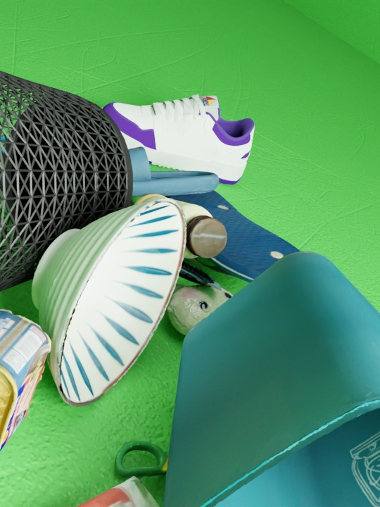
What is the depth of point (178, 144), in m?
0.909
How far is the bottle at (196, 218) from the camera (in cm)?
69.2
